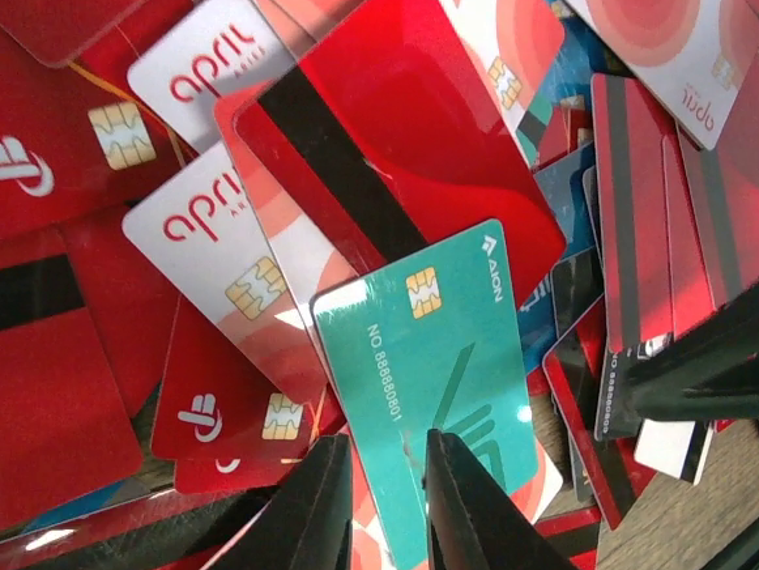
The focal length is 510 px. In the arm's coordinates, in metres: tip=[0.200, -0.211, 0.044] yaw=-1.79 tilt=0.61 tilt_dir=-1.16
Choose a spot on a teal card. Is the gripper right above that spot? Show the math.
Teal card: pixel (417, 335)
Spot straight below the gripper: (334, 420)
Error right in the picture: about 0.021 m
Error up in the picture: about 0.018 m
Picture right, in the arm's axes = (cos(yaw), sin(yaw)) = (cos(-1.79), sin(-1.79)) = (-0.217, -0.976)
Picture up, in the arm's axes = (-sin(yaw), cos(yaw)) = (0.976, -0.217)
Move = error right * picture right + error up * picture up = 0.021 * (-0.217, -0.976) + 0.018 * (0.976, -0.217) = (0.013, -0.024) m
Target = tip + move = (0.200, -0.211) + (0.013, -0.024) = (0.213, -0.235) m
Distance to move = sqrt(0.013^2 + (-0.024)^2) = 0.027 m
Lined up (within 0.02 m)? 0.027 >= 0.02, so no
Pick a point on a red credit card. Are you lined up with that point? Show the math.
Red credit card: pixel (386, 136)
Spot straight below the gripper: (334, 420)
Error right in the picture: about 0.011 m
Error up in the picture: about 0.063 m
Picture right, in the arm's axes = (cos(yaw), sin(yaw)) = (cos(-1.79), sin(-1.79)) = (-0.217, -0.976)
Picture up, in the arm's axes = (-sin(yaw), cos(yaw)) = (0.976, -0.217)
Move = error right * picture right + error up * picture up = 0.011 * (-0.217, -0.976) + 0.063 * (0.976, -0.217) = (0.059, -0.024) m
Target = tip + move = (0.200, -0.211) + (0.059, -0.024) = (0.259, -0.235) m
Distance to move = sqrt(0.059^2 + (-0.024)^2) = 0.064 m
Lined up (within 0.02 m)? 0.064 >= 0.02, so no
